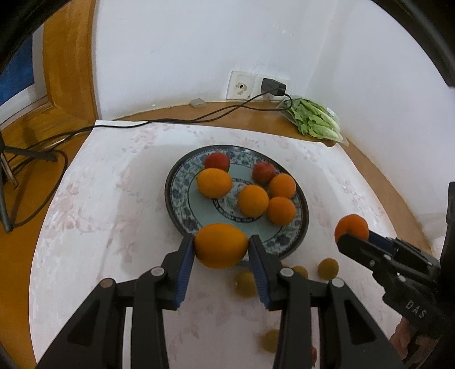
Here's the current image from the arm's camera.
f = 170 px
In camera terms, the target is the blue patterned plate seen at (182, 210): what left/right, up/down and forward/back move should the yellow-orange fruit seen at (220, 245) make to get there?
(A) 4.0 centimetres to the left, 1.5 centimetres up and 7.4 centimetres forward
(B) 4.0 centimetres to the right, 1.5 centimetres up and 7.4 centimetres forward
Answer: A
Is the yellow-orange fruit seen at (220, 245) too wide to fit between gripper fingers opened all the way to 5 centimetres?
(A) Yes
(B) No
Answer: B
